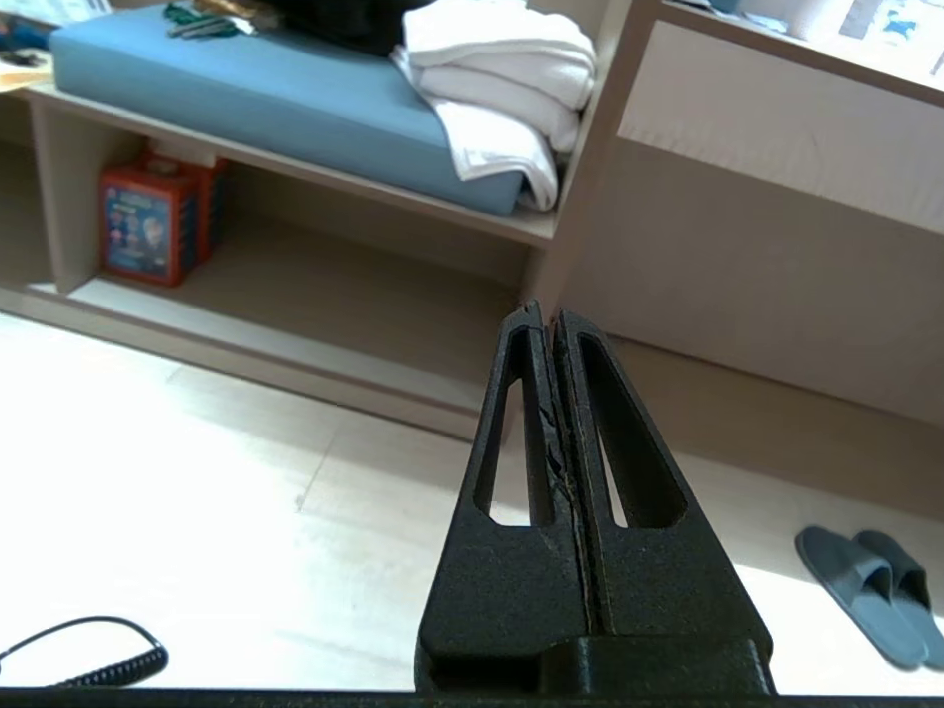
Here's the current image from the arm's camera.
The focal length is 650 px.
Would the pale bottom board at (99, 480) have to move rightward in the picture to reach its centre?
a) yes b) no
a
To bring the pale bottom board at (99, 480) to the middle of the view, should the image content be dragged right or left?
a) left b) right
b
